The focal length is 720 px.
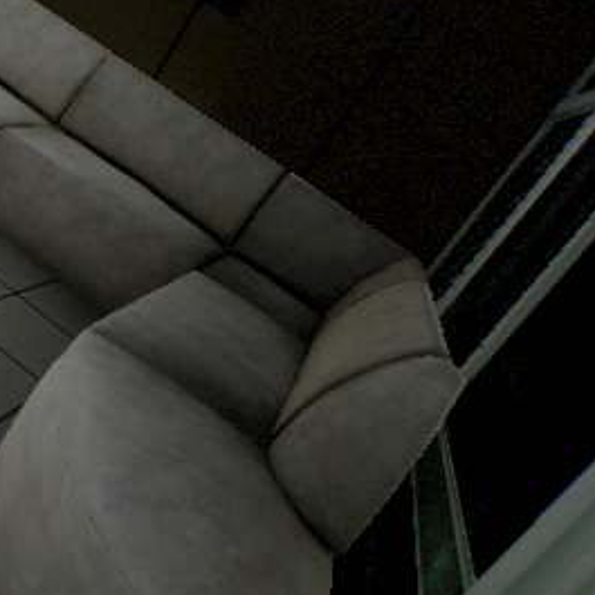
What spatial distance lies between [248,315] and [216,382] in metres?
0.79

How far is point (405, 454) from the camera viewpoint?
175 centimetres

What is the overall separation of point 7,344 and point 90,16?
2152mm

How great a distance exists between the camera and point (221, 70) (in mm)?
3899

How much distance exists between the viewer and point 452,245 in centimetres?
390

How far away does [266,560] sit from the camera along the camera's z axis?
4.95 ft

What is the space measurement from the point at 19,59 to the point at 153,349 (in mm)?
2494

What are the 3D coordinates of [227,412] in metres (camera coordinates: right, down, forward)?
(-0.21, 0.32, 2.05)

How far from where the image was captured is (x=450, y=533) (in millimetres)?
1392

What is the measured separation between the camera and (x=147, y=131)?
12.3 ft

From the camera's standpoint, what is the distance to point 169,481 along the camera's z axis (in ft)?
4.91

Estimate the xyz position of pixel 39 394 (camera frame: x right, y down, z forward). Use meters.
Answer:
(-0.63, 0.24, 1.67)

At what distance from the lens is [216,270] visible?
3.33 metres

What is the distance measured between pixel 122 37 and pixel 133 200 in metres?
1.19

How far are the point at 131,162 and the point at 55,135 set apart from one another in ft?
1.44

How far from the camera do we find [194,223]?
12.5ft

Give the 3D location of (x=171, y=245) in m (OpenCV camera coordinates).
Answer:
(-0.59, -0.24, 3.22)

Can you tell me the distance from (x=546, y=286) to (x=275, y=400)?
85 centimetres
